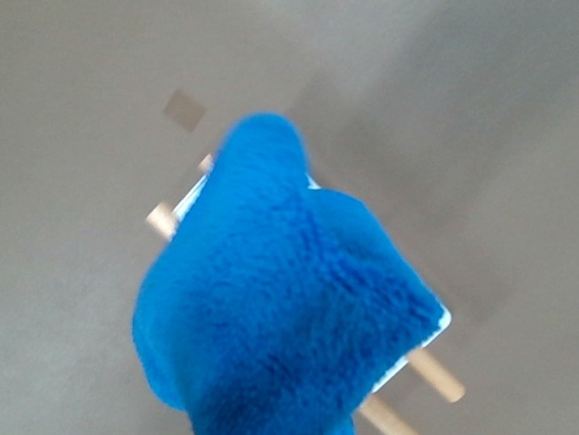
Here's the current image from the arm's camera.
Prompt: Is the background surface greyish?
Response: Yes, the background surface is greyish.

Prompt: Give me the range from the camera to the spot at x=380, y=63. Give it in centimeters. A rough figure will do. Say it as you would aloud.
Response: Forty-two centimetres.

Prompt: Estimate, in the real 3D scene, the distance from the spot at x=210, y=25 to the spot at x=528, y=233. Give it in centimeters. A rough figure will do. Say it as you would aloud.
Response: Thirty-one centimetres.

Prompt: Check which of the spot at x=437, y=376 and the towel at x=275, y=310 is farther from the camera.
Response: The spot at x=437, y=376.

Prompt: What's the as-the-crow-flies distance from the spot at x=437, y=376 to the towel at x=275, y=310, in centimeters? A rough figure will do. Say it as you would aloud.
Response: Twenty-five centimetres.

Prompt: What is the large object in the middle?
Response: A fuzzy blue cloth

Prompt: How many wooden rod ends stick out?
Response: Four rod ends

